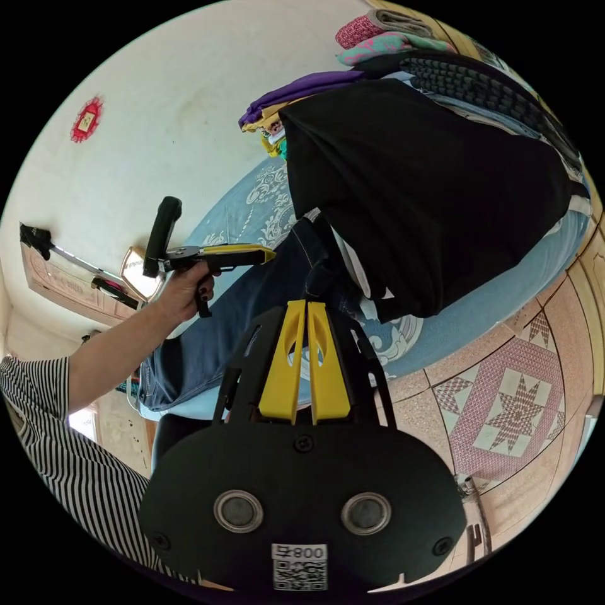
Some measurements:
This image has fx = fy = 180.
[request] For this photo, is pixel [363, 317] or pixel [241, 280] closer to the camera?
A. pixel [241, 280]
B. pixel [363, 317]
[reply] B
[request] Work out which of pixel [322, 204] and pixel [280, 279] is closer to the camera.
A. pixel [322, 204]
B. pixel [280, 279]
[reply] A
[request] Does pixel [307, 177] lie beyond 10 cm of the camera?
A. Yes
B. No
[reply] A
